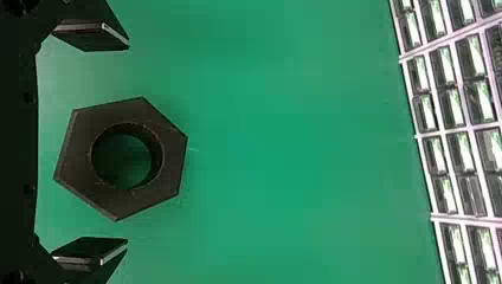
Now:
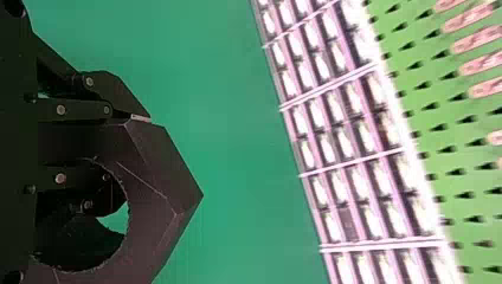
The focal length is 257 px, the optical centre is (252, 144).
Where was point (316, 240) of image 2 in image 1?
[427, 208]
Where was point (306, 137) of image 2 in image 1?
[428, 93]
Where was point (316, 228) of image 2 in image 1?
[429, 195]
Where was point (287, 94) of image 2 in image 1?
[410, 42]
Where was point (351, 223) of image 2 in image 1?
[475, 194]
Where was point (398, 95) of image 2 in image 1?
out of view
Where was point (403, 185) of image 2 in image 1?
out of view
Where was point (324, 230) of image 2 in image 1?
[438, 198]
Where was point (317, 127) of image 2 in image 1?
[446, 81]
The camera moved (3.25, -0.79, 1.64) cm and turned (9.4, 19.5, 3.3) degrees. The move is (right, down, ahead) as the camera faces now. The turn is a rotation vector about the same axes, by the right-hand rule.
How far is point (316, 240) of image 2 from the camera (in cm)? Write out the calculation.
Same point in image 1: (427, 208)
Lens distortion: small
Corrected for the turn = (427, 208) rotated by (-9.4, -19.5, -3.3) degrees = (329, 235)
Disparity in x = 329 - 316 = 13 px
Pixels from centre = 329 - 252 = 77 px
Depth = (focal length · move right - pixels from centre · move ahead) / disparity = (257 · 3.25 - 77 · 1.64) / 13 = (835.25 - 126.28) / 13 = 708.97 / 13 = 54.5 cm
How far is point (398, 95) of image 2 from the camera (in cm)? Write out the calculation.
Same point in image 1: out of view, so can't triangulate
Depth by eye ≈ 59.7 cm
